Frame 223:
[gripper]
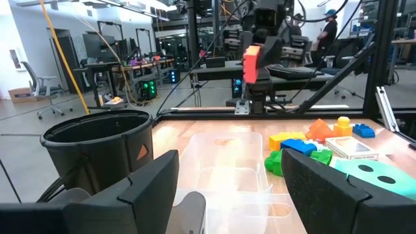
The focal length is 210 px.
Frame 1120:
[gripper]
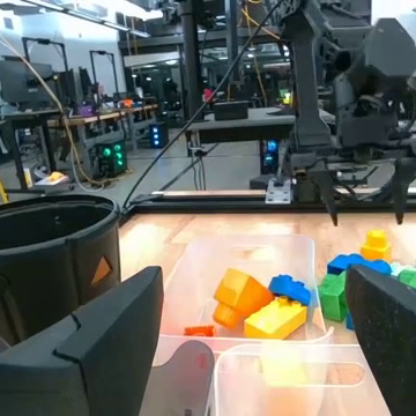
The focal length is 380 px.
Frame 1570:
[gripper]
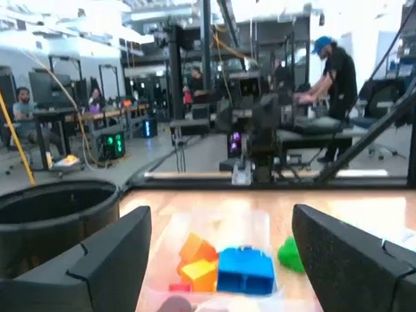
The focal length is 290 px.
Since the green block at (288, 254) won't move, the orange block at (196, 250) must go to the right in the image to meet it.
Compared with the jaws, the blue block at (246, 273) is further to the right in the image.
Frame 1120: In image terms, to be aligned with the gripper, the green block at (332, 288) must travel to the left.
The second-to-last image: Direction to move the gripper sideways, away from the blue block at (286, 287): left.
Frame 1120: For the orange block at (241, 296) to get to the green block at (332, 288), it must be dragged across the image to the right.
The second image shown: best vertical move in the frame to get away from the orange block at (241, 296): up
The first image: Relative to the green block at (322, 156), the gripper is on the left.
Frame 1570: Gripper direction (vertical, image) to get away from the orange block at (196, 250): up.
